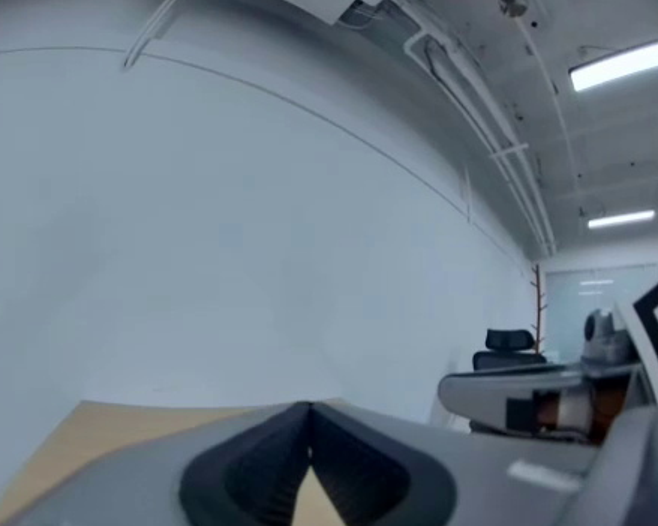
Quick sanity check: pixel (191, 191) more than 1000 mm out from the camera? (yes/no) no
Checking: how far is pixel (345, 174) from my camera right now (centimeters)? approx. 114 cm
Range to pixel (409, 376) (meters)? approx. 1.17 m
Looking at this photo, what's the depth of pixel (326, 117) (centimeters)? approx. 114 cm
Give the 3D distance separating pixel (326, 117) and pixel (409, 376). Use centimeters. approx. 149 cm
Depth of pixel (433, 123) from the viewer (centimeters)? approx. 200 cm
